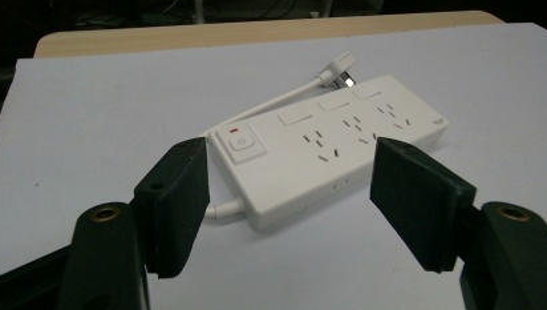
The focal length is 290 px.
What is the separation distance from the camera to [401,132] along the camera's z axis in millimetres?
260

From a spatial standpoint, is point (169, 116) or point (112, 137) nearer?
point (112, 137)

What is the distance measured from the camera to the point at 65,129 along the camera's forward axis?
0.250 metres

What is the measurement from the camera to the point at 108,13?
165.4 cm

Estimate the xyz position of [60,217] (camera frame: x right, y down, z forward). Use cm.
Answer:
(-15.0, 4.4, 20.0)

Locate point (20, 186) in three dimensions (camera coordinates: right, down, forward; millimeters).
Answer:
(-188, 24, 211)

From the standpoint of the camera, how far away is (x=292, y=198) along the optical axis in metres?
0.205

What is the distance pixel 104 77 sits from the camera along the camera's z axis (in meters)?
0.300

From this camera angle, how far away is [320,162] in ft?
0.745

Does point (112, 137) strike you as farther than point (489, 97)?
No

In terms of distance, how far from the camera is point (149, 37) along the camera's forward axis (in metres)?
0.401

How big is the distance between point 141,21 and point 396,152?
1.920m

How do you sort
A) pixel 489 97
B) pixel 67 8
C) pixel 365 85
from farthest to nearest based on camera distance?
1. pixel 67 8
2. pixel 489 97
3. pixel 365 85

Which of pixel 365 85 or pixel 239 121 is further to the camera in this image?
pixel 365 85

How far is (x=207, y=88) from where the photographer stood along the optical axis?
308 millimetres

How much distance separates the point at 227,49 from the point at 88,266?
1.128 feet

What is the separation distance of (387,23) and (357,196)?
40.5 cm

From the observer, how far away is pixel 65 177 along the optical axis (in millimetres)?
220

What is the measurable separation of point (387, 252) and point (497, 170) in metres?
0.157

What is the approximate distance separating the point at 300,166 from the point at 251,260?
7.7 cm

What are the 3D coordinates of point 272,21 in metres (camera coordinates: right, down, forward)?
(-0.001, -0.216, 0.468)

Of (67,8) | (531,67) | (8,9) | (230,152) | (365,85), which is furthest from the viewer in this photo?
(67,8)

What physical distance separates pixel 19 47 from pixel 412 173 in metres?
1.547
